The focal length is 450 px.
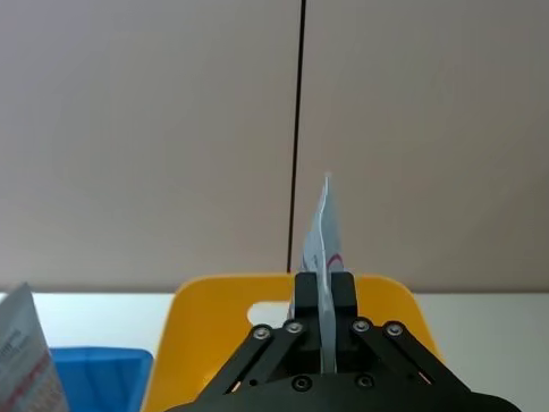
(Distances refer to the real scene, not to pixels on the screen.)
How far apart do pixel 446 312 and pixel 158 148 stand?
1.163 ft

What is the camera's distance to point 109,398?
366 mm

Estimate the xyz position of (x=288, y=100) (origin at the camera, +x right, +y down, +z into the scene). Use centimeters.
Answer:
(1.4, -10.0, 42.9)

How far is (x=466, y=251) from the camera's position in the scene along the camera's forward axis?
517mm

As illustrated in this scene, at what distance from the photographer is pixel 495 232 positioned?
50.3 cm

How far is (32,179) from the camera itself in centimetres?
46.8

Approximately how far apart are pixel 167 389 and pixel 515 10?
42.0 cm

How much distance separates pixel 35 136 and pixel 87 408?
0.839 ft

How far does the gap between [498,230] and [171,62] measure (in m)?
0.397

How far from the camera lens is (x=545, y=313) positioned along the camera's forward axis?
0.497m

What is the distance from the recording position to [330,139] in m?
0.445

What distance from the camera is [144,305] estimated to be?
498 millimetres

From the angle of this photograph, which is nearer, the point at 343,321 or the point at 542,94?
the point at 343,321

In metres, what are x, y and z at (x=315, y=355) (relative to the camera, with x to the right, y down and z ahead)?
(0.014, 0.050, 0.145)

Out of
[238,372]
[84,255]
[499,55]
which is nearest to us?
[238,372]

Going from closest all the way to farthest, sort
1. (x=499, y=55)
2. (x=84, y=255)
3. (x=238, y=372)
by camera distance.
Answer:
(x=238, y=372), (x=499, y=55), (x=84, y=255)

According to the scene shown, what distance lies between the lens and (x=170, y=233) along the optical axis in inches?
19.75

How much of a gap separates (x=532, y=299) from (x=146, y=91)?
497 mm

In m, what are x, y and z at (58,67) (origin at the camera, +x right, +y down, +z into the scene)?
(-0.190, -0.122, 0.414)

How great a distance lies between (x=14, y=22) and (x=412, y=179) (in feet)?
1.286

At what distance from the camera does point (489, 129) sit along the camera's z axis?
0.437 metres

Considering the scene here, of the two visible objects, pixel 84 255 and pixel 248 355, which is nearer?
pixel 248 355
